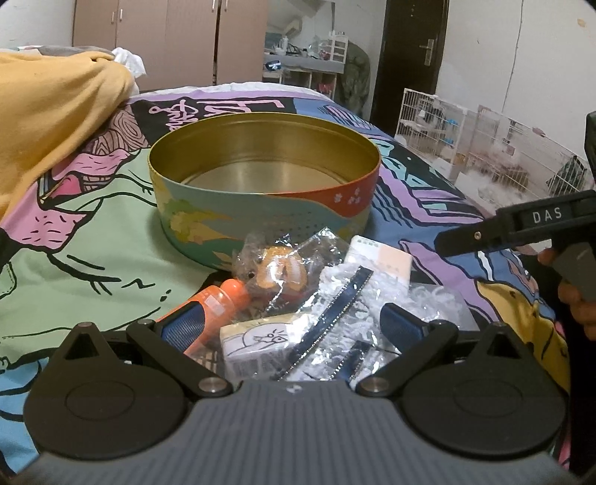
Of the point at x=478, y=199 and the point at x=513, y=139, the one sitting further away is the point at x=478, y=199.
The z-distance from the camera to the point at x=178, y=283 is 9.3 inches.
Of the point at x=174, y=80 and the point at x=136, y=120, the one sitting further away is the point at x=174, y=80.
Measured from the camera, the farther of the point at x=535, y=229 and the point at x=275, y=43 is the point at x=275, y=43.
